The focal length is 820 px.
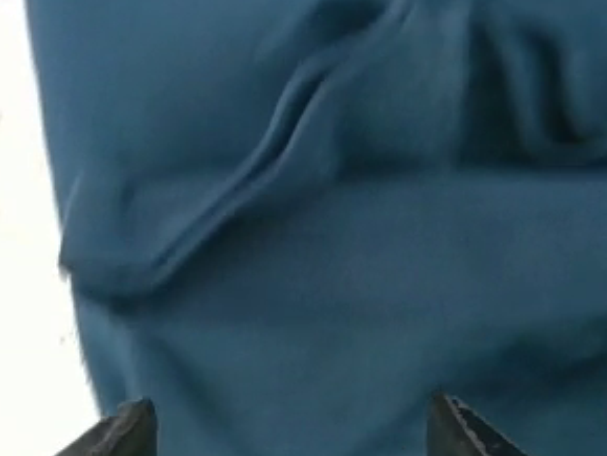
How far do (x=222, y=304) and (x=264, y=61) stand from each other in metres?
0.060

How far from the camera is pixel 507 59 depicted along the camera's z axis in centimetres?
20.7

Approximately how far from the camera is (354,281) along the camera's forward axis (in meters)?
0.195

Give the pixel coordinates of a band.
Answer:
(497, 235)

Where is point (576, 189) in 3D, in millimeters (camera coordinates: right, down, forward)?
(67, -9, 202)

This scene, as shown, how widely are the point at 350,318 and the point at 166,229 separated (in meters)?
0.049

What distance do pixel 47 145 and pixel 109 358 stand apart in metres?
0.055

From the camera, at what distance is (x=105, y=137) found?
7.94 inches

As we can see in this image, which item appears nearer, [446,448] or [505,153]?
[446,448]

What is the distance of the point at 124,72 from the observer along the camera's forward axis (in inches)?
7.96

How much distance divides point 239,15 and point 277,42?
1.1cm

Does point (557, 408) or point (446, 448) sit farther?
point (557, 408)

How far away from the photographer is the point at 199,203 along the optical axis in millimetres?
196

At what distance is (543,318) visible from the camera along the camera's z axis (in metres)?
0.200

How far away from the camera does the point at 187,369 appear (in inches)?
7.66

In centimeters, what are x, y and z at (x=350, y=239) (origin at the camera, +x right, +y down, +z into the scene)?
(1.1, 0.3, 19.7)

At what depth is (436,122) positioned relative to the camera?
206 millimetres
